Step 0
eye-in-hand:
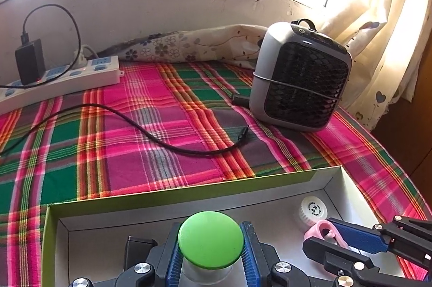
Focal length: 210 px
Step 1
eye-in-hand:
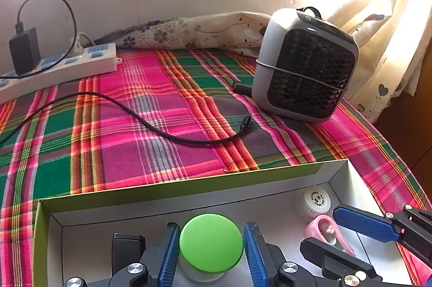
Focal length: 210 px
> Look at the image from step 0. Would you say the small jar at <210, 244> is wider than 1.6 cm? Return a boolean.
true
